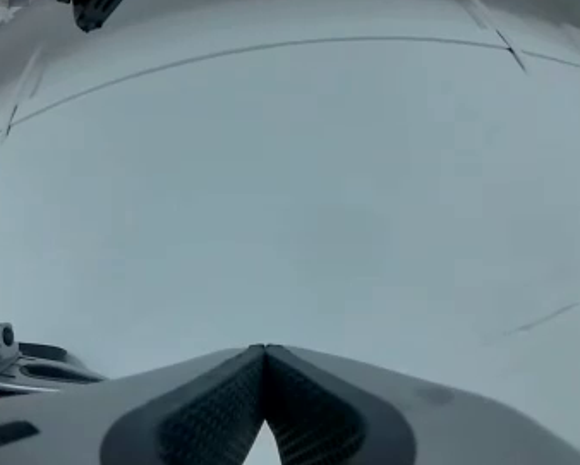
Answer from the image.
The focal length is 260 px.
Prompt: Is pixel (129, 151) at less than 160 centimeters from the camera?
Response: yes

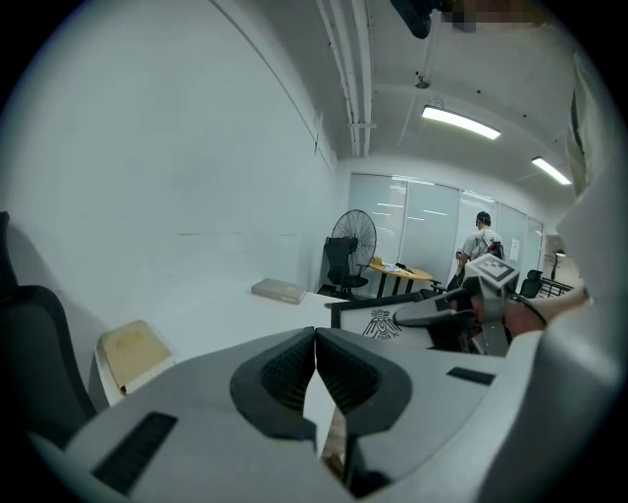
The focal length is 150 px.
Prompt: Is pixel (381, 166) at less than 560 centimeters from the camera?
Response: yes

